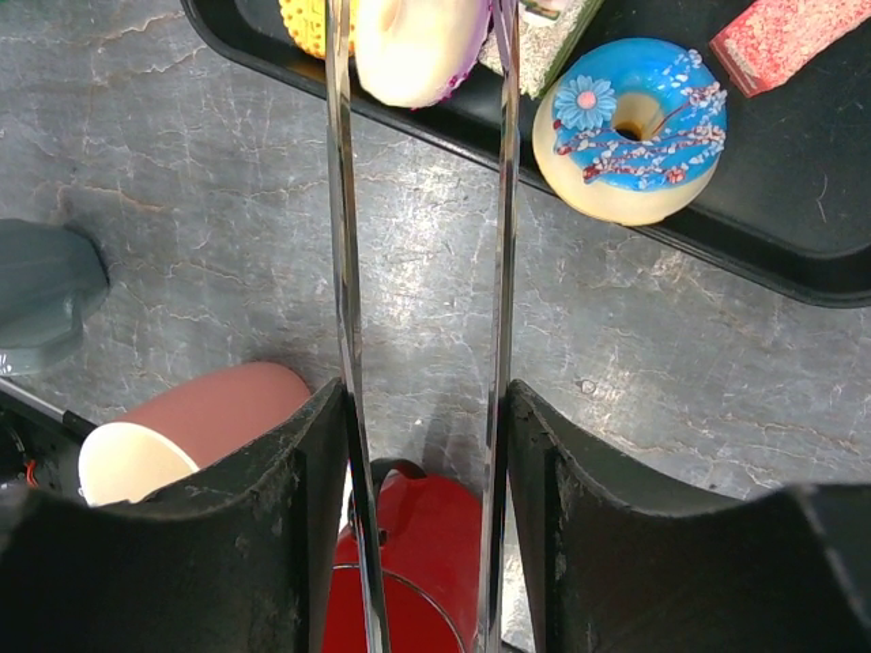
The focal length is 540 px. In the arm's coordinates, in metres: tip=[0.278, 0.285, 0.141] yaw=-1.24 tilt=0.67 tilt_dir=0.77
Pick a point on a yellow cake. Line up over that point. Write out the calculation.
Yellow cake: at (313, 27)
Spot straight below the gripper: (499, 304)
Gap right in the picture ≈ -0.090 m
Gap up in the picture ≈ 0.123 m
Picture right, in the arm's axes = (cos(yaw), sin(yaw)) = (cos(-1.24), sin(-1.24)) = (0.325, -0.946)
Picture up, in the arm's axes = (-sin(yaw), cos(yaw)) = (0.946, 0.325)
Move = gap right × picture right + gap up × picture up = -0.090 × (0.325, -0.946) + 0.123 × (0.946, 0.325) = (0.087, 0.125) m
New position = tip + move = (0.278, 0.285) + (0.087, 0.125) = (0.365, 0.410) m
Distance to move = √(0.087² + 0.125²) = 0.152 m
Lined up already (within 0.02 m)? 0.152 ≥ 0.02, so no
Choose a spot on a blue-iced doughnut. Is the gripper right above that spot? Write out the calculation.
Blue-iced doughnut: at (630, 125)
Spot straight below the gripper: (499, 304)
Gap right in the picture ≈ 0.050 m
Gap up in the picture ≈ 0.076 m
Picture right, in the arm's axes = (cos(yaw), sin(yaw)) = (cos(-1.24), sin(-1.24)) = (0.325, -0.946)
Picture up, in the arm's axes = (-sin(yaw), cos(yaw)) = (0.946, 0.325)
Move = gap right × picture right + gap up × picture up = 0.050 × (0.325, -0.946) + 0.076 × (0.946, 0.325) = (0.088, -0.023) m
New position = tip + move = (0.278, 0.285) + (0.088, -0.023) = (0.366, 0.262) m
Distance to move = √(0.088² + (-0.023)²) = 0.091 m
Lined up (within 0.02 m)? 0.091 ≥ 0.02, so no
